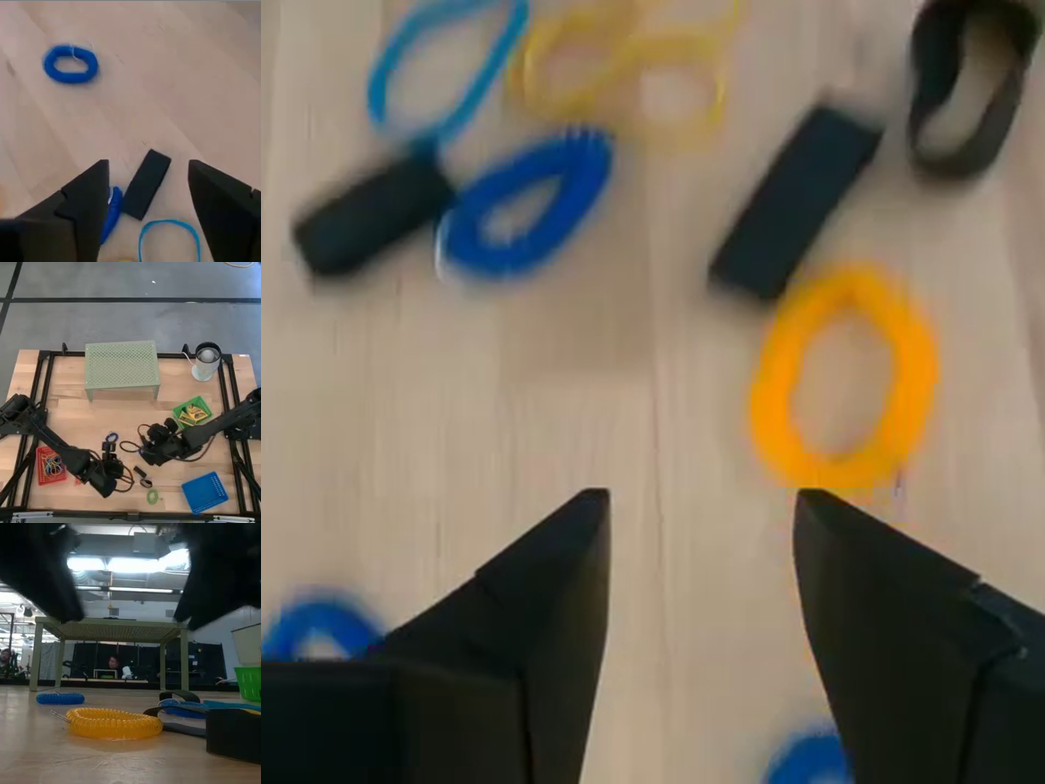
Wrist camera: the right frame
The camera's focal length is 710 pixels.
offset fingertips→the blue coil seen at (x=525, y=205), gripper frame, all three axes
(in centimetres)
left by 4, up by 4, forward by 13
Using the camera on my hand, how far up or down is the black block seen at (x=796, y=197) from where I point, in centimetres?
up by 4
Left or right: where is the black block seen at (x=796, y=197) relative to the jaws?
right
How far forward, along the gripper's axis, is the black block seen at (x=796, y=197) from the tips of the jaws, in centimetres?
9
